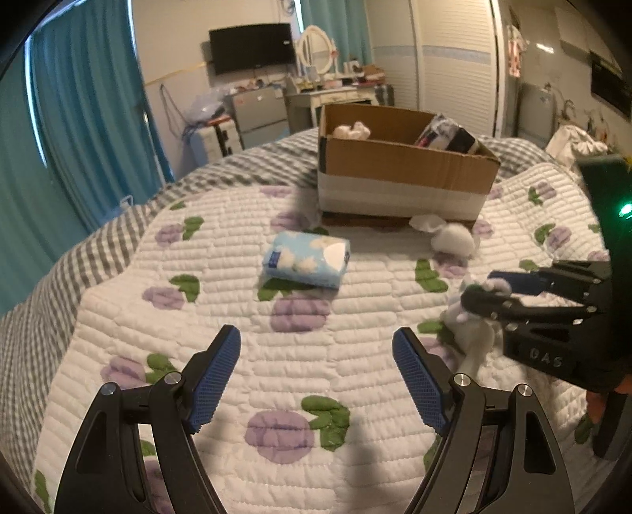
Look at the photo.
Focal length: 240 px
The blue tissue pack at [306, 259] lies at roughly 22 cm from the camera.
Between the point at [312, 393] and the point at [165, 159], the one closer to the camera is the point at [312, 393].
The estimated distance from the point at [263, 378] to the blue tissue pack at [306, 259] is 11 cm.
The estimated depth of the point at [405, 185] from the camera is 24 cm.
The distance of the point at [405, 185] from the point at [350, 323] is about 15 cm.
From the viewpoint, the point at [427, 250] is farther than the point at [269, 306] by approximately 4 cm.
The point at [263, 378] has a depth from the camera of 17 cm.
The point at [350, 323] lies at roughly 20 cm from the camera.
